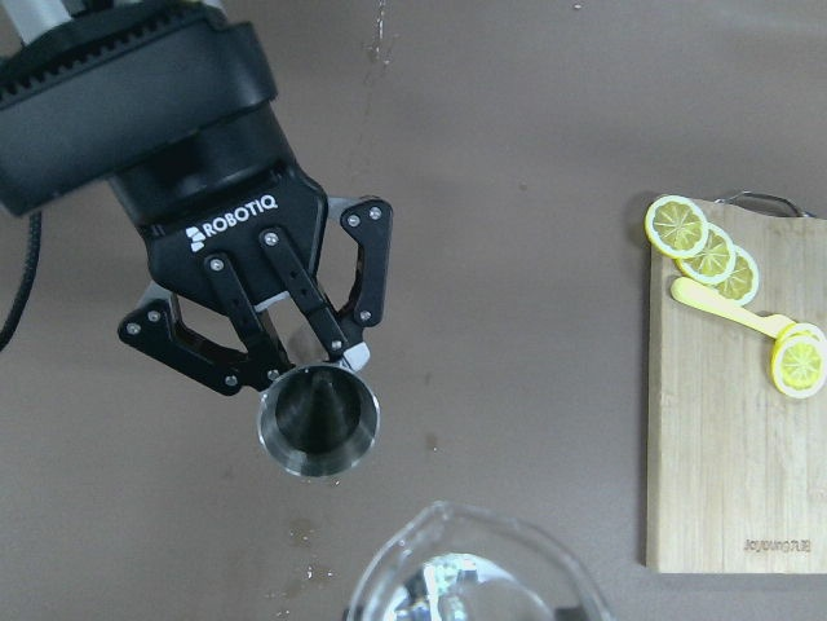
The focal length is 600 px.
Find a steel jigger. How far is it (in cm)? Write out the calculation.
Position in the image: (319, 410)
Edges: (277, 461), (360, 377)
Apparent size = sqrt((360 - 277)^2 + (461 - 377)^2) = 118 px
Actual size: about 4.8 cm
Depth = focal length * actual size / apparent size = 600 * 4.8 / 118 = 24.4 cm
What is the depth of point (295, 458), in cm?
24.8
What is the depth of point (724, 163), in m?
0.585
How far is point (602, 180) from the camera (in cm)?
55.3
